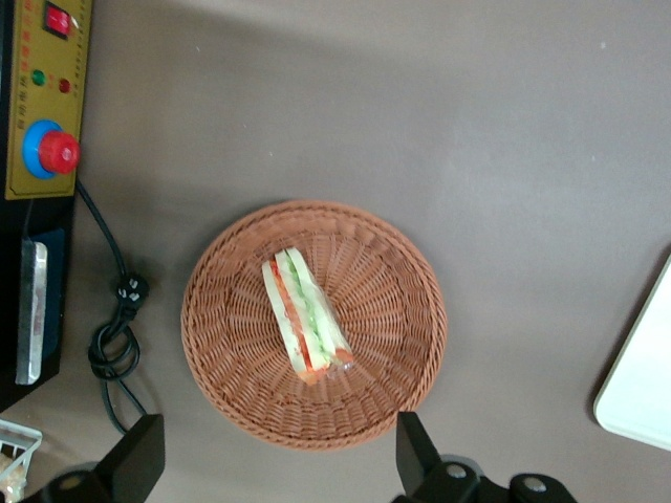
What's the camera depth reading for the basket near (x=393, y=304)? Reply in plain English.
Maybe 0.48 m.
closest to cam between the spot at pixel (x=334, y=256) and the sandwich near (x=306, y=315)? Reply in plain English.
That would be the sandwich near (x=306, y=315).
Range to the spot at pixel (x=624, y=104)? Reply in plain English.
0.45 m.
